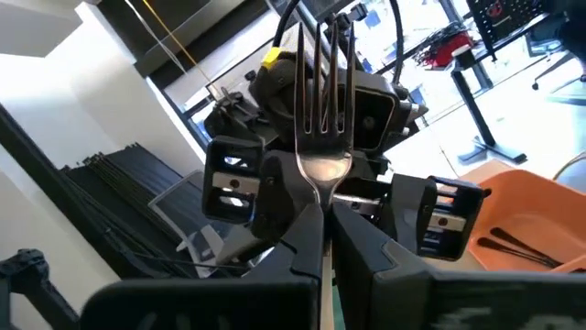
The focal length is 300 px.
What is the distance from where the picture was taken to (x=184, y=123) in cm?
345.1

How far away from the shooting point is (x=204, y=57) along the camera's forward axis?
3.209 meters

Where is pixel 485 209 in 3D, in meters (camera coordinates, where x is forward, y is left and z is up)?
(0.486, -0.308, -0.073)

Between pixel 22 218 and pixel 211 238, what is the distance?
4.375 feet

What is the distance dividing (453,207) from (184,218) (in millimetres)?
2194

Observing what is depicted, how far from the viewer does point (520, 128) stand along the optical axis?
2.339 m

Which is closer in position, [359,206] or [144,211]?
[359,206]

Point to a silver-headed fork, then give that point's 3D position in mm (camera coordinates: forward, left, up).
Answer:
(324, 165), at (115, -10, 0)

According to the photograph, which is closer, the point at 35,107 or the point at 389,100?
the point at 389,100

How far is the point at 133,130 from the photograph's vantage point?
10.857 feet

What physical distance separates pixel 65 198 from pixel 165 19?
316.3cm

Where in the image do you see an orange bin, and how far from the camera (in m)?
(513, 215), 0.475 m

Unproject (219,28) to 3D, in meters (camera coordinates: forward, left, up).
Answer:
(3.136, 0.844, 1.441)

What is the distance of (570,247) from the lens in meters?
0.386

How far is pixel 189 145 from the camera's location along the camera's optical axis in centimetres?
336.2

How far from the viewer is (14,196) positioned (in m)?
2.058

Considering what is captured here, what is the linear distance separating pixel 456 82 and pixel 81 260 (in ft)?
10.074

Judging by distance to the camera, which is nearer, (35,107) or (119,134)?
(35,107)

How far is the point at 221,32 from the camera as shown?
3.146 metres
